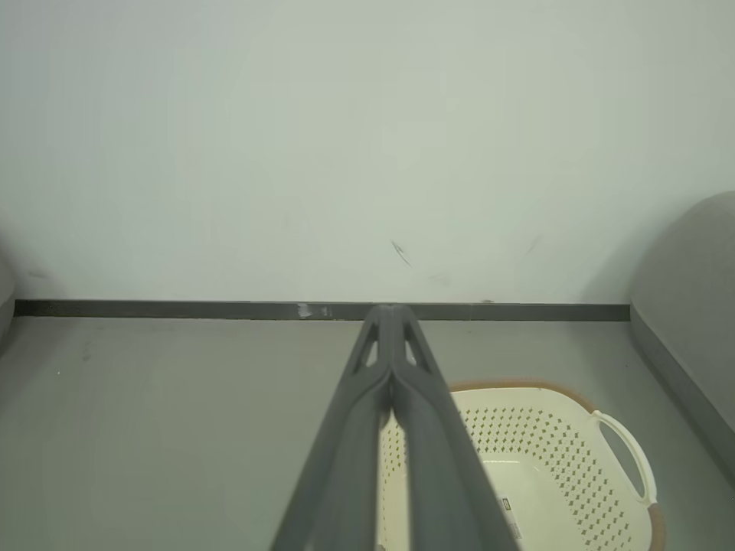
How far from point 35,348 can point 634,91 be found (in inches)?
44.76

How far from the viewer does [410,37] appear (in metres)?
0.498

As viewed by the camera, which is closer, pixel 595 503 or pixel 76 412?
pixel 595 503

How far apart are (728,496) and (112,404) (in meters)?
0.952

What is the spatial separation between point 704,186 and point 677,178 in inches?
2.14

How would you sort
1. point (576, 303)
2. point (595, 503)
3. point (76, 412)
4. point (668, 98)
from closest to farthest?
point (595, 503)
point (668, 98)
point (76, 412)
point (576, 303)

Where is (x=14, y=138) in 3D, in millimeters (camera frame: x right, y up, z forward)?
(-577, 224, 624)

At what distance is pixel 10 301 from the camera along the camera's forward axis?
727mm

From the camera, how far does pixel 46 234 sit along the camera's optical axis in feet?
2.392

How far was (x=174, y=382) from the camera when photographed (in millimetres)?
682

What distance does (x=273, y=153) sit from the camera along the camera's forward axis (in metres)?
0.611

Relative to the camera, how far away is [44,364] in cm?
72.0

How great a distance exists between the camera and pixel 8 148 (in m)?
0.636

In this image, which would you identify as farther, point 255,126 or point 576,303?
point 576,303

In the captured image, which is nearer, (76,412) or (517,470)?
(517,470)

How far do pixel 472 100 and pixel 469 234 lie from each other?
9.11 inches

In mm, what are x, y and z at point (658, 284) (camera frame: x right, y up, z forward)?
(483, -15, 582)

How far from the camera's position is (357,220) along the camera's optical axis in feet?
2.204

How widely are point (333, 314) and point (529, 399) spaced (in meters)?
0.434

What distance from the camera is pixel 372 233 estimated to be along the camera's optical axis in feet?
2.248

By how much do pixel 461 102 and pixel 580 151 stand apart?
21.1 centimetres

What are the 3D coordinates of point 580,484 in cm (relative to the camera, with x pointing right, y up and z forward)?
(26.3, -26.0, 44.5)

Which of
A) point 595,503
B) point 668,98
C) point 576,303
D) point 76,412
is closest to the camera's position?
point 595,503
